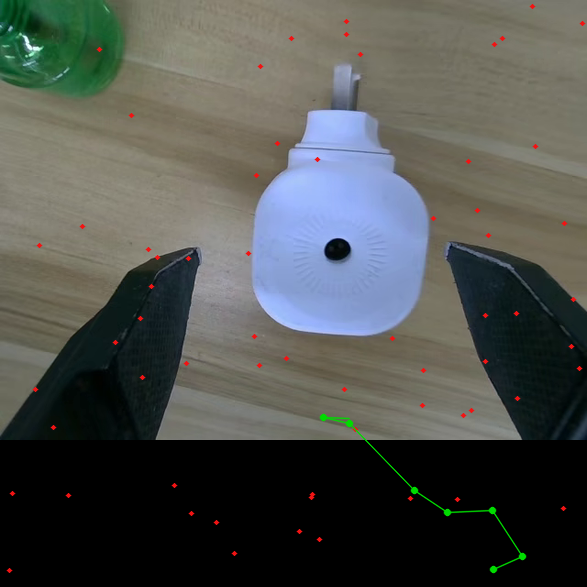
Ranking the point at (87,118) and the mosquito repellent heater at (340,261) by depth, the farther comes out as the point at (87,118).
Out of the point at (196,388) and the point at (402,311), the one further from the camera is the point at (196,388).
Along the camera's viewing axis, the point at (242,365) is 16.5 cm out.
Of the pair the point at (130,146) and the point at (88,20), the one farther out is the point at (130,146).
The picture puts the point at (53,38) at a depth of 11.6 cm.
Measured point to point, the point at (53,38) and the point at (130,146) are 4.6 cm apart.
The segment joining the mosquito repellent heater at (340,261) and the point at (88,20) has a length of 12.0 cm.
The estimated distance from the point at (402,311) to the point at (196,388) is 11.2 cm.
